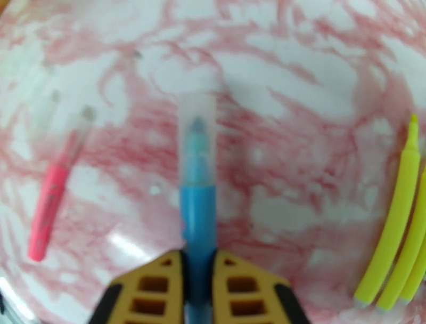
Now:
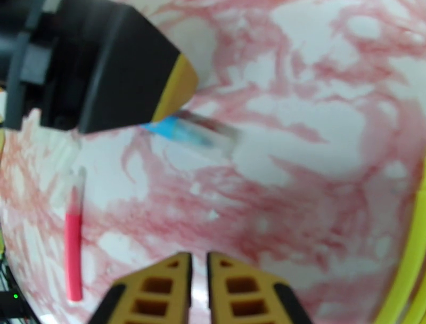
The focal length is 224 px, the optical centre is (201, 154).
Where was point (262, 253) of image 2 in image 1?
[255, 187]
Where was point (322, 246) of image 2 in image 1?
[316, 185]
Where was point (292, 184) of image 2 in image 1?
[289, 117]
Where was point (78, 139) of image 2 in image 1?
[51, 65]
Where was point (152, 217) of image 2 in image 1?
[128, 144]
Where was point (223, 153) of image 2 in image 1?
[218, 80]
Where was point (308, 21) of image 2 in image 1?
out of view
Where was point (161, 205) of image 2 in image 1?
[142, 130]
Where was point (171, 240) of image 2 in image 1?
[151, 170]
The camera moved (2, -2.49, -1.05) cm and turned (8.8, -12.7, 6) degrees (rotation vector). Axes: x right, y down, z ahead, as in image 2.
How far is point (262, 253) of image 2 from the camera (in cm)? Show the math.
In image 1: (255, 187)
Lens distortion: too large to triangulate
Depth by eye: about 10.9 cm
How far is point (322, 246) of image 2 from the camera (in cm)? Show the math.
In image 1: (316, 185)
Lens distortion: too large to triangulate
Depth by eye: about 9.6 cm
